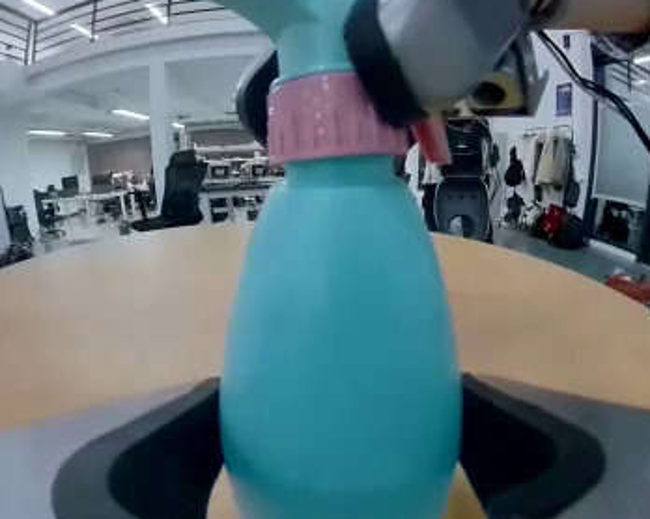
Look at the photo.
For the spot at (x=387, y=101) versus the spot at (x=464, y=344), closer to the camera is the spot at (x=387, y=101).
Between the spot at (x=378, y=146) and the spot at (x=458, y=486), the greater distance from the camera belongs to the spot at (x=458, y=486).
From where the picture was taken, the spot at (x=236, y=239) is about five hundred fifty-four millimetres away.
